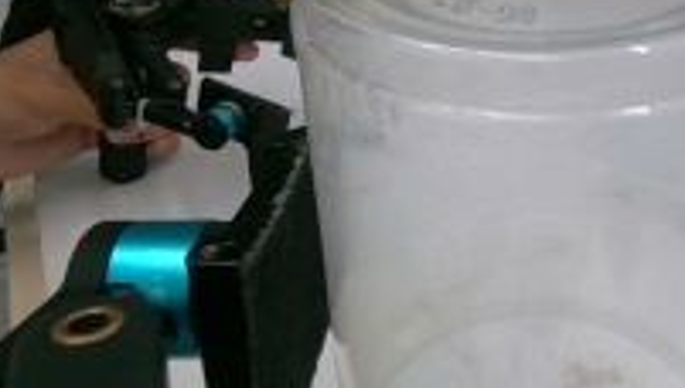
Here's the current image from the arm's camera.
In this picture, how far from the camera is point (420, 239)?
7.3 cm
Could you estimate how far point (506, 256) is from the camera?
7.0 cm
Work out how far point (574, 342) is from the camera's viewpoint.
7.4 cm
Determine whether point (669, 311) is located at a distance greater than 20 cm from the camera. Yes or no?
No
